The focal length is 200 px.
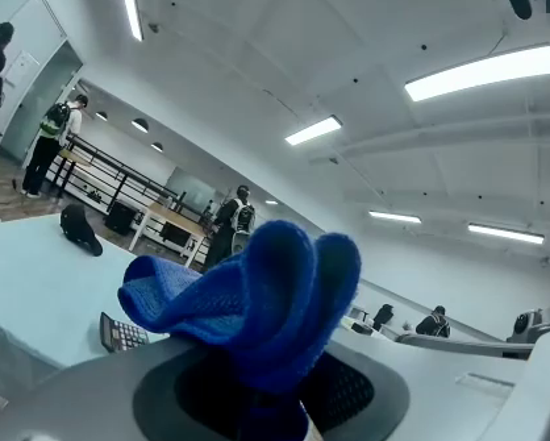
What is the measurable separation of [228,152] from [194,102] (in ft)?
3.99

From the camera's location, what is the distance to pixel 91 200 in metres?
2.98

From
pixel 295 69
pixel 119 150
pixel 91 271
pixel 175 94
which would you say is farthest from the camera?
pixel 119 150

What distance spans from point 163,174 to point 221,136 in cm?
264.1

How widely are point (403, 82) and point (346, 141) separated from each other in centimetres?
164.6

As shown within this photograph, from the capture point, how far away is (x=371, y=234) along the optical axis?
5541 mm

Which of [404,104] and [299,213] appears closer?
[404,104]

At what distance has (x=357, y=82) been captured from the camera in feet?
7.67

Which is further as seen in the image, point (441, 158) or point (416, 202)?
point (416, 202)

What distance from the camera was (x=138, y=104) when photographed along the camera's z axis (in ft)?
9.64

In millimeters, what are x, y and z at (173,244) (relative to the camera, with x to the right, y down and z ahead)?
(-2100, 485, 3784)

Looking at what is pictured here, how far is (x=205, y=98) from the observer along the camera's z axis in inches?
136.20

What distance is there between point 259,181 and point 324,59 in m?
2.68

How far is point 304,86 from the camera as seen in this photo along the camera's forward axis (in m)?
2.86

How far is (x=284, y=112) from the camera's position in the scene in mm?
3660

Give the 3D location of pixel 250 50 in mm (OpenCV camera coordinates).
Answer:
(-367, -2703, 2581)

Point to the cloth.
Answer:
(257,299)

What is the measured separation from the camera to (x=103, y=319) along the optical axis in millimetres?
360
